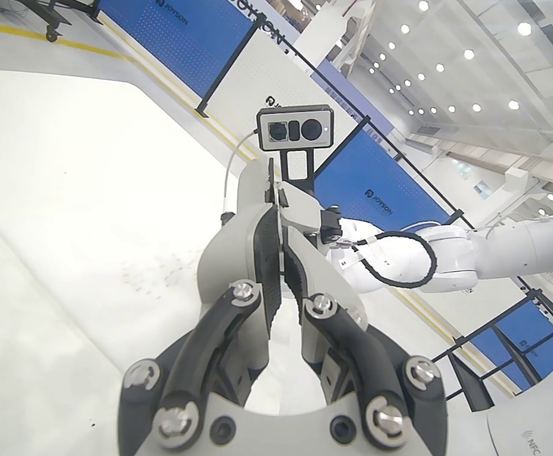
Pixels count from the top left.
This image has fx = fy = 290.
The camera is separated from the spot at pixel 164,448 by 6cm.
The camera is separated from the spot at pixel 224,63 by 301cm.
Depth comparison of the spot at pixel 216,98 and the spot at pixel 249,309: the farther is the spot at pixel 216,98.
Between the spot at pixel 387,170 and the spot at pixel 473,302, the one lying at greater depth is the spot at pixel 473,302.
